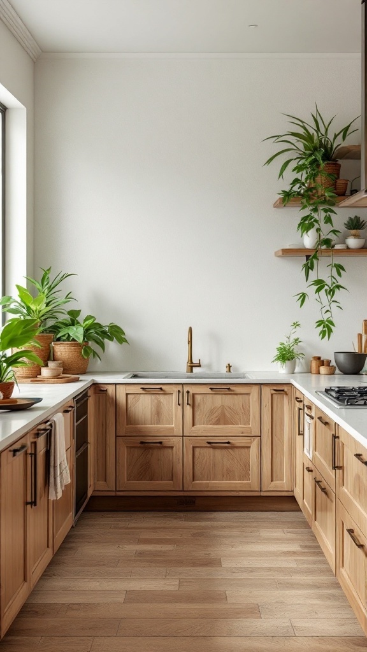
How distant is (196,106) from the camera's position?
4211mm

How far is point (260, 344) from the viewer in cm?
426

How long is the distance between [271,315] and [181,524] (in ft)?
5.22

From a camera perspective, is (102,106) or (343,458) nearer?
(343,458)

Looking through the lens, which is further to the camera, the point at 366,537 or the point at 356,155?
the point at 356,155

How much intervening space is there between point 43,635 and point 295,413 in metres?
1.94

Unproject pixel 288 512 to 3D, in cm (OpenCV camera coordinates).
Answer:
(69, 122, 384)

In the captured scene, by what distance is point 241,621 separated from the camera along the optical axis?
2.44 m

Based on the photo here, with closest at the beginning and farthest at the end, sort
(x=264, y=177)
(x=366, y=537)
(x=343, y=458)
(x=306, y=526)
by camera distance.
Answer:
1. (x=366, y=537)
2. (x=343, y=458)
3. (x=306, y=526)
4. (x=264, y=177)

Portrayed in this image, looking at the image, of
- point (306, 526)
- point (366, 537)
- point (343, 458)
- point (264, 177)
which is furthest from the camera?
point (264, 177)

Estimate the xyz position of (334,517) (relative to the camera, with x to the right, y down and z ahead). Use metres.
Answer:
(0.66, 0.83, 2.54)

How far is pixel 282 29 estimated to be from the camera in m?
3.79

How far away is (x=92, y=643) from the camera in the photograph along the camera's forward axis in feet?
7.48

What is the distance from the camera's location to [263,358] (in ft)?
14.0

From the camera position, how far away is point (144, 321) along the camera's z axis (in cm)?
427

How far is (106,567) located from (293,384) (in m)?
1.57

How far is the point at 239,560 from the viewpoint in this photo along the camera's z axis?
3051 mm

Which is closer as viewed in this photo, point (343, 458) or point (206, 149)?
point (343, 458)

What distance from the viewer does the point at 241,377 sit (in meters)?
4.10

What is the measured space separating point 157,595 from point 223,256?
7.80 ft

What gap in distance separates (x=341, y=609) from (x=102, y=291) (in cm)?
261

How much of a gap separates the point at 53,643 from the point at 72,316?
2253 mm

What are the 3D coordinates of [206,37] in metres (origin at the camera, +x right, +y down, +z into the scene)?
(0.15, -1.92, 3.90)
